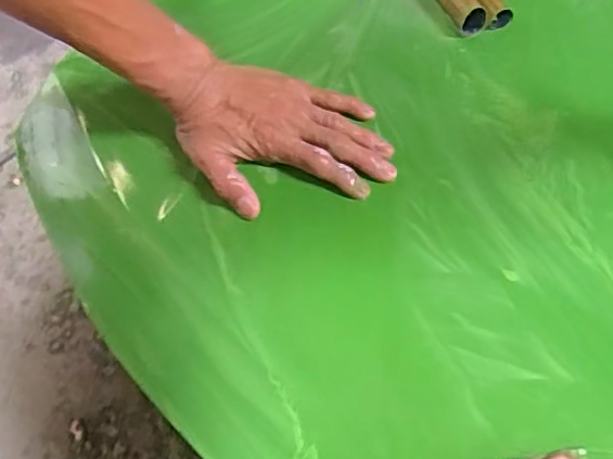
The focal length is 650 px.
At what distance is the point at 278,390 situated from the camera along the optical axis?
1.461 feet

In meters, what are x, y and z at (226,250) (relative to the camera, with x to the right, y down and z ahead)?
(-0.057, 0.014, 0.493)

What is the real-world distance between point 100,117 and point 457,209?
0.337 meters

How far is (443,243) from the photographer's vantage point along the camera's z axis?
46.0 cm

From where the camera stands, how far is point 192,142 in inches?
19.97

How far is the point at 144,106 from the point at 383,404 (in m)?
0.342

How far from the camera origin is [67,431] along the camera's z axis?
0.776 meters

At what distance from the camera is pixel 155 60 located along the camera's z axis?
48.4 cm

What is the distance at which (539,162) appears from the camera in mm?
487

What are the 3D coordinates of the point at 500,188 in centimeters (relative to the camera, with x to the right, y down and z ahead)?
(14.8, -3.1, 47.5)

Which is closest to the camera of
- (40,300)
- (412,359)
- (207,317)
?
(412,359)

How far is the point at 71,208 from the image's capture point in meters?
0.564

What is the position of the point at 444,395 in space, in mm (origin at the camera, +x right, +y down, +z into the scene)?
(88, 104, 413)

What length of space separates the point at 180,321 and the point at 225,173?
0.362 ft

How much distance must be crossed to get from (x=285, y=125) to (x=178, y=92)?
0.084 metres

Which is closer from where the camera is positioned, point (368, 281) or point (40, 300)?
point (368, 281)

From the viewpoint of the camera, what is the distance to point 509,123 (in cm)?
51.2

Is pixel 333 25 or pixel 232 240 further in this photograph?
pixel 333 25

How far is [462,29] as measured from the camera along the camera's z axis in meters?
0.574

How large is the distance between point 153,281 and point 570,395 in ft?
0.994

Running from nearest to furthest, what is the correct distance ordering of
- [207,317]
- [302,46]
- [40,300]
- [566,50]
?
[207,317], [566,50], [302,46], [40,300]

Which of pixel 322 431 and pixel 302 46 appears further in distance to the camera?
pixel 302 46

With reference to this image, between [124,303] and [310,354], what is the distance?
15.3 cm
